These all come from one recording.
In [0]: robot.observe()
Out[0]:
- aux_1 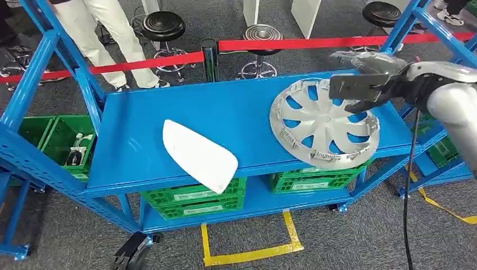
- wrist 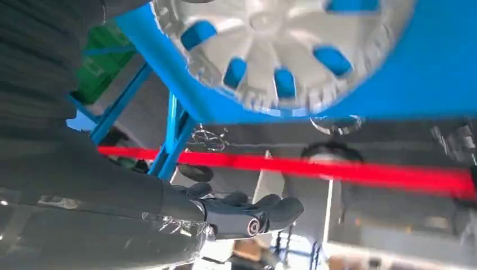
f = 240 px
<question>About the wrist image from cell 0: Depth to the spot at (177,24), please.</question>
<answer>41.7 centimetres</answer>
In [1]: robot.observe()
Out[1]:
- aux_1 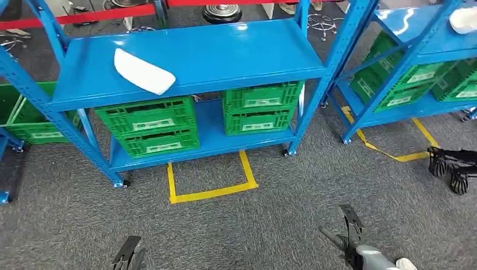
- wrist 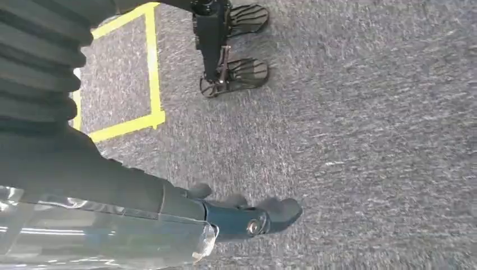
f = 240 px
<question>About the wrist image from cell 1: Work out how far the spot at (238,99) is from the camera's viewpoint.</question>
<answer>67.4 centimetres</answer>
